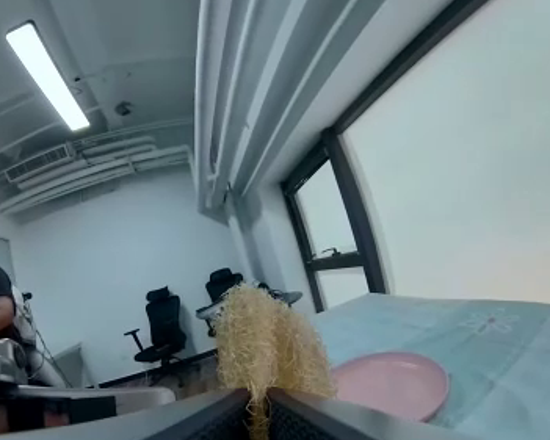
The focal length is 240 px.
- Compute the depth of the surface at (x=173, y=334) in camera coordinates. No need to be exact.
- Roughly 2.3 m.
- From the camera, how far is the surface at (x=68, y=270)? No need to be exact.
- About 2.4 m from the camera.
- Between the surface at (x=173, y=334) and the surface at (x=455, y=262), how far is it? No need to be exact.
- Looks like 2.7 m.
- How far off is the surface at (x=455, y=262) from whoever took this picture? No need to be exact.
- Around 1.0 m.
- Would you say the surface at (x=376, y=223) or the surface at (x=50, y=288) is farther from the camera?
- The surface at (x=50, y=288) is the farther one.
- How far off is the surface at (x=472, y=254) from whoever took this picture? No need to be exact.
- That's 0.9 m.
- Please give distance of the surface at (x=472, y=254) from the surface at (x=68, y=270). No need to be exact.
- 3.9 m
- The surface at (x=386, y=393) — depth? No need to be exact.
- 0.3 m or so.
